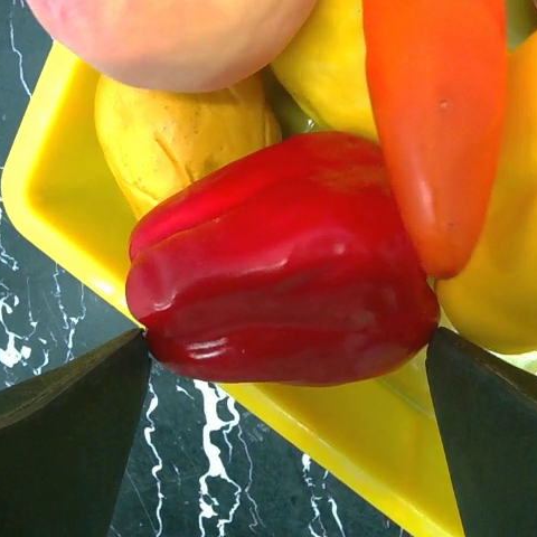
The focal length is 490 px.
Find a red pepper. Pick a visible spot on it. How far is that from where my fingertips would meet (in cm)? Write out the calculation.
Where the fingertips would meet: at (286, 335), depth ≈ 14.9 cm
Red pepper: at (280, 295), depth ≈ 12.0 cm
Forward = object depth - fingertip depth = 12.0 - 14.9 = -2.9 cm
Right of the fingertips ≈ -0.1 cm
Down from the fingertips ≈ -1.4 cm
Total distance = √(forward² + right² + down²) = √((-2.9)² + (-0.1)² + (-1.4)²) = 3.2 cm
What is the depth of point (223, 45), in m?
0.12
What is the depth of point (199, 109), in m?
0.15
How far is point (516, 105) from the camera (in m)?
0.10
